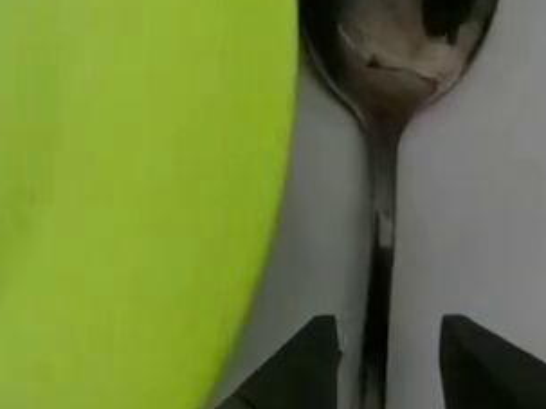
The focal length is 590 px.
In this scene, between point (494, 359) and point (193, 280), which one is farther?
point (193, 280)

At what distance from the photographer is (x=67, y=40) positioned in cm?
11.4

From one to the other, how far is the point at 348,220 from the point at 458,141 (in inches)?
1.14

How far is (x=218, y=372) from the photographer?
0.330 feet

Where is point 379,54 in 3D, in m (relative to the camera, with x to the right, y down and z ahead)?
(0.022, -0.031, 0.120)

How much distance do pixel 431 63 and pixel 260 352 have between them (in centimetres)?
6.9

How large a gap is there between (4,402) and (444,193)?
0.306 ft

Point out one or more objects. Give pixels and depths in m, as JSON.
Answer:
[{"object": "dark spoon", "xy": [395, 11], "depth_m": 0.120}]

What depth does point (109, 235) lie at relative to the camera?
0.11 metres

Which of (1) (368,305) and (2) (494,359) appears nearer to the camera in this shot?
(2) (494,359)

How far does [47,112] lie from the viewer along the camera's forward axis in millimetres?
115

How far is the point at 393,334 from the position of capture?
4.66 inches

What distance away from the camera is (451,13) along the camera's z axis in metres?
0.12

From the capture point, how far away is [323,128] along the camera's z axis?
0.393 ft

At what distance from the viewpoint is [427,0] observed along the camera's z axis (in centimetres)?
12.1

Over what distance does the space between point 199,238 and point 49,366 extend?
36 millimetres

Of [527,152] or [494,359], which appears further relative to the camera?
[527,152]

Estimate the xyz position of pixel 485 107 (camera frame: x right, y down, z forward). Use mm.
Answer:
(46, -21, 121)
